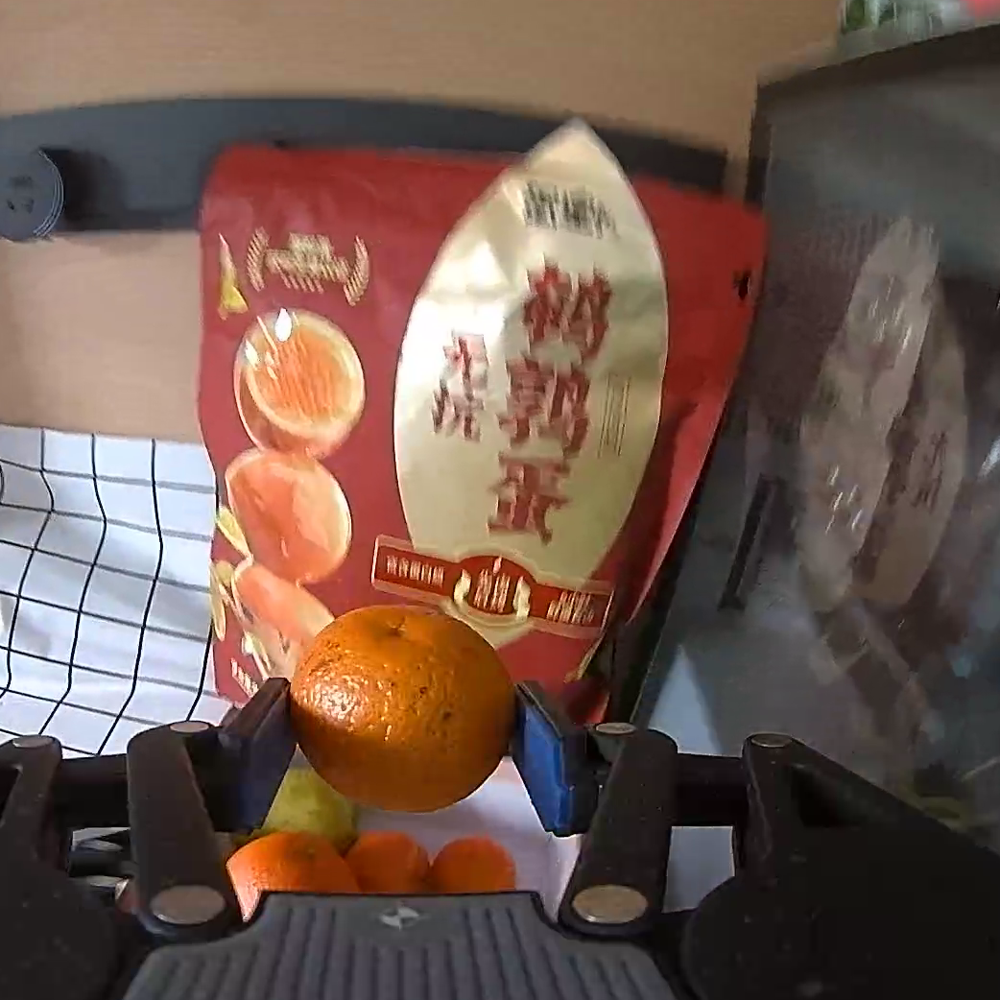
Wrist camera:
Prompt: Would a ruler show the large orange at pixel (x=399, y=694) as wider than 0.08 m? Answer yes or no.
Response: No.

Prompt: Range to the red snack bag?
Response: About 0.310 m.

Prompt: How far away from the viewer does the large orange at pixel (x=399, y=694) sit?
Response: About 0.117 m.

